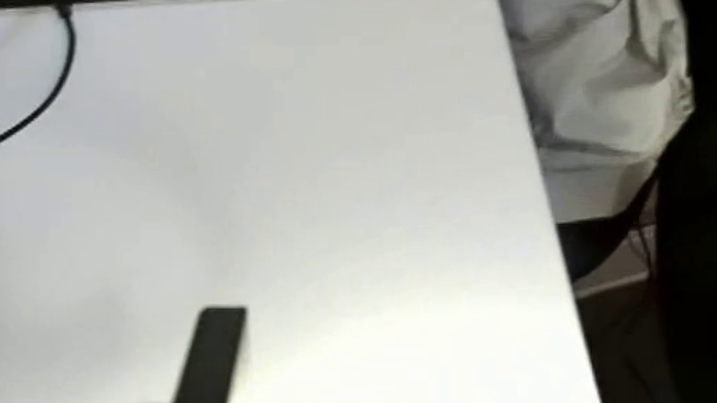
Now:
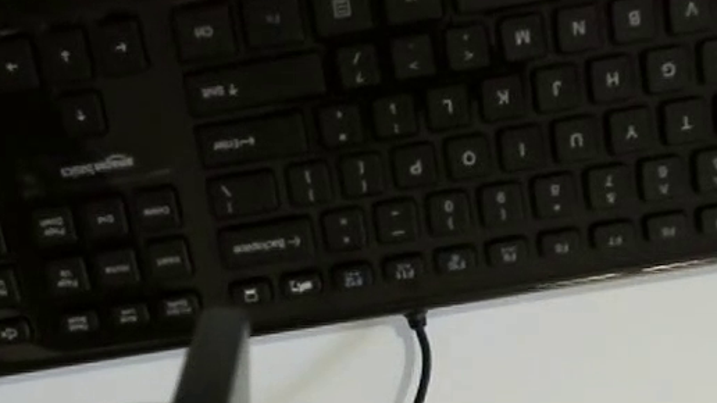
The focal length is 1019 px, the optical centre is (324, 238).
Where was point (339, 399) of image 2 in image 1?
[12, 67]
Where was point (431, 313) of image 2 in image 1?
[74, 7]
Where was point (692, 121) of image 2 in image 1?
out of view
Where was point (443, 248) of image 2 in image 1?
out of view
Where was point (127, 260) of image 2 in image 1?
out of view
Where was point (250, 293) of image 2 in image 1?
out of view
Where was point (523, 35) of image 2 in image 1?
out of view
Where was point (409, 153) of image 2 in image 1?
out of view
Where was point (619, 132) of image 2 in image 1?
out of view
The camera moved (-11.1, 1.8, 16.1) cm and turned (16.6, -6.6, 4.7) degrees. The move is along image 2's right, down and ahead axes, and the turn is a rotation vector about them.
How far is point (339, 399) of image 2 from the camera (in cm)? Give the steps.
Same point in image 1: (12, 67)
Lens distortion: small
Without the rotation = (12, 67) rotated by (-16.6, 6.6, -4.7) degrees = (137, 386)
Parallax in x = 137 - 339 = -202 px
Pixels from centre = 137 - 324 = -187 px
Depth = (focal length * move right - pixels from centre * move ahead) / parallax = (1019 * (-11.1) - (-187) * 16.1) / (-202) = (-11310.9 - (-3010.7)) / (-202) = -8300.2 / (-202) = 41.1 cm
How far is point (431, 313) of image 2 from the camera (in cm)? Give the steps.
Same point in image 1: (74, 7)
Lens distortion: small
Without the rotation = (74, 7) rotated by (-16.6, 6.6, -4.7) degrees = (195, 323)
Parallax in x = 195 - 431 = -236 px
Pixels from centre = 195 - 324 = -129 px
Depth = (focal length * move right - pixels from centre * move ahead) / parallax = (1019 * (-11.1) - (-129) * 16.1) / (-236) = (-11310.9 - (-2076.9)) / (-236) = -9234 / (-236) = 39.1 cm
